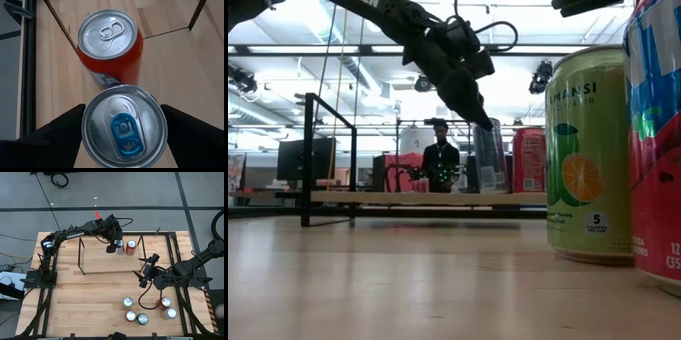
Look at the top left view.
Q1. Which is closer to the camera if you compare the point at (4,82) and the red can at pixel (110,44)?
A1. red can at pixel (110,44)

Q2. Farther one, the point at (56,54) or the point at (82,54)?
A2. point at (56,54)

Q3. how far away is the point at (217,20) from the camera in this shot
Measure in mm.
A3. 310

